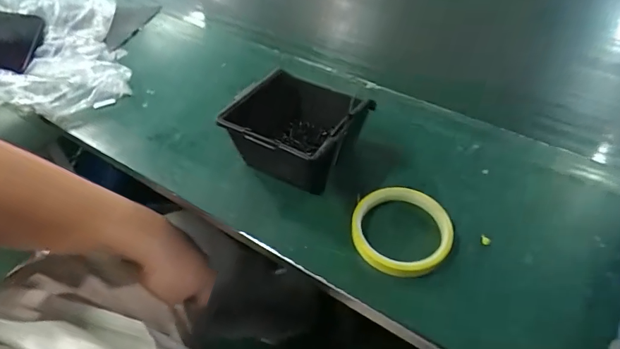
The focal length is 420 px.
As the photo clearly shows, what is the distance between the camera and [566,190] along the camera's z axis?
16.55 inches

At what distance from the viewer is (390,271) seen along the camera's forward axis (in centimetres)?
34.4

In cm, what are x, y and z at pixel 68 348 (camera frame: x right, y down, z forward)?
(-17.7, 12.8, 30.9)

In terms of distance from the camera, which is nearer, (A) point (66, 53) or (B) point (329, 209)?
(B) point (329, 209)

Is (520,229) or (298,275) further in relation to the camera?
(298,275)

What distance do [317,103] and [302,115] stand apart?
21 millimetres

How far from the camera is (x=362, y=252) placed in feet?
1.17

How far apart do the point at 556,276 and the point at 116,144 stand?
1.567ft

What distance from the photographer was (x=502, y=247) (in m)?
0.37

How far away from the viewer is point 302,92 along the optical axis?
0.49 metres

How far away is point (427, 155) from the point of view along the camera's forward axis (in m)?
0.44

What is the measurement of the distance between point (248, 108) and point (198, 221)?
0.791ft

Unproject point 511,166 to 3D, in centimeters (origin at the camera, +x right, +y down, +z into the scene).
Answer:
(21.6, -0.9, 43.8)

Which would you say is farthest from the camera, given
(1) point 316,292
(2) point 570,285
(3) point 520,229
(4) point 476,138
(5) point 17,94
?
(1) point 316,292

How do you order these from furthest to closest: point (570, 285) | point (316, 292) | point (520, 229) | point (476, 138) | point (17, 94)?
point (316, 292) > point (17, 94) > point (476, 138) > point (520, 229) > point (570, 285)

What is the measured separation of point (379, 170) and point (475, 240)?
118 mm

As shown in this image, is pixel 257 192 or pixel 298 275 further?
pixel 298 275

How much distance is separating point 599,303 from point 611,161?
7.53 inches

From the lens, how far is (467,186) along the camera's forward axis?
0.41 metres

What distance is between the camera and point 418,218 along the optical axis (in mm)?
399

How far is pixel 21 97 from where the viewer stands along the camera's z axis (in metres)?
0.53

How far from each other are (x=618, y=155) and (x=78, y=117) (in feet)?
2.10

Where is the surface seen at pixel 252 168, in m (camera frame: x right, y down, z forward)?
(-0.061, -0.006, 0.446)
